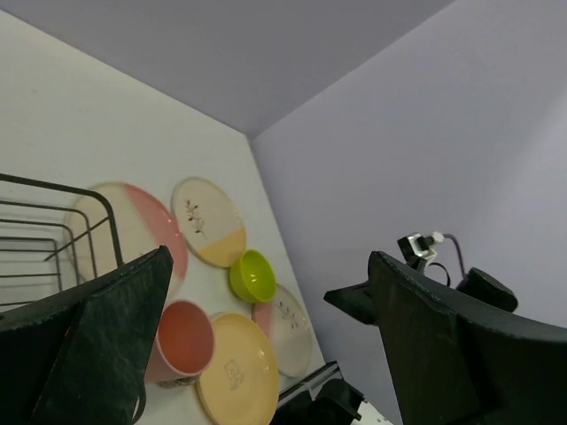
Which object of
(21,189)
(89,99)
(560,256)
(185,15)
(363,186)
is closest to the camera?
(21,189)

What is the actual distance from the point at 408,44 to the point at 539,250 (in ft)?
1.931

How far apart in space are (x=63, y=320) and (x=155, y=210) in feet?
1.838

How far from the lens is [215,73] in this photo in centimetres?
81.0

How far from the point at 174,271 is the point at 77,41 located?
45.7 centimetres

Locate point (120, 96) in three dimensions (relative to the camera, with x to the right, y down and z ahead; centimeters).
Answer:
(-31.7, -23.3, 67.6)

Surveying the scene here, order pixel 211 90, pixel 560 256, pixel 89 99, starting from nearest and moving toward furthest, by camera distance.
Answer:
1. pixel 89 99
2. pixel 560 256
3. pixel 211 90

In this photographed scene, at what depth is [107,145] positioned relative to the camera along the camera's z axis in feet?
1.939

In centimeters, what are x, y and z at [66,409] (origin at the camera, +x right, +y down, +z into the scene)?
(-5.0, 4.5, 7.9)

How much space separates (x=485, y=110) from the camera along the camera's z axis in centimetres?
79.5

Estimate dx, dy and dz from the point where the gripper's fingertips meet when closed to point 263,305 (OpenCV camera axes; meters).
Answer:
(-0.035, 0.178, 0.601)

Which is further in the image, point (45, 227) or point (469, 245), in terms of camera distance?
point (469, 245)

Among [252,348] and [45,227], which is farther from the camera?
[252,348]

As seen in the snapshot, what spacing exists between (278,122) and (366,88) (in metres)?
0.282

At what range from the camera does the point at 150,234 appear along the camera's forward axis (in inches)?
22.72

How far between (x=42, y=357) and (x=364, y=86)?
0.998m

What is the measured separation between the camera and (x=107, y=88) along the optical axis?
0.655 m

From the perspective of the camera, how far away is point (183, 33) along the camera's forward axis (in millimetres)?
685

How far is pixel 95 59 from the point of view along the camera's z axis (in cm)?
66.0

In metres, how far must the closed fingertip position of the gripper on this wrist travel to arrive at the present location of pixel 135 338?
0.060

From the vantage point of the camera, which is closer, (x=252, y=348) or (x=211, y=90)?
(x=252, y=348)

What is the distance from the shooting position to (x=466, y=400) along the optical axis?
7.1 centimetres

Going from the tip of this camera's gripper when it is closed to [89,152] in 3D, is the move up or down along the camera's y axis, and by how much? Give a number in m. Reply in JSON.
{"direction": "up", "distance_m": 0.117}

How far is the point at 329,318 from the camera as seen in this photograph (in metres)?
0.931

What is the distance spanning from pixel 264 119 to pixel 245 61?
25.0 cm

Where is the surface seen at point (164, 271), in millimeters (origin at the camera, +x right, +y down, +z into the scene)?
(-48, 23, 141)

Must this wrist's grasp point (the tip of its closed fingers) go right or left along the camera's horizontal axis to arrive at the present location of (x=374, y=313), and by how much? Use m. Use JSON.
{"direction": "right", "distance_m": 0.141}
